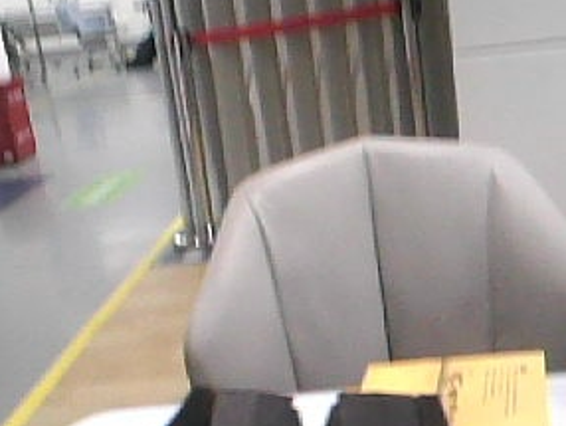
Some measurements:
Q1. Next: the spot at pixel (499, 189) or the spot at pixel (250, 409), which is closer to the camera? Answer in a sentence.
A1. The spot at pixel (250, 409) is closer to the camera.

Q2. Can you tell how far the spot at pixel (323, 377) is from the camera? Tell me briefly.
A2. Looks like 116.6 cm.

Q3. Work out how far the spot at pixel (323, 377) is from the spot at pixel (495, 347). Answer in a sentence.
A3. They're about 21.0 cm apart.

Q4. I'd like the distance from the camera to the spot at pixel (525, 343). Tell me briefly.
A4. Roughly 110.6 cm from the viewpoint.

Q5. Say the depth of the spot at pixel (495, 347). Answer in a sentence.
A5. The spot at pixel (495, 347) sits about 115.1 cm away.

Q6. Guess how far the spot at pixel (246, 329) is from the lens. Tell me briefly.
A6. 111.0 cm.

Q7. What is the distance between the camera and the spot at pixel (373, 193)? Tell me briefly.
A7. Roughly 119.7 cm from the viewpoint.

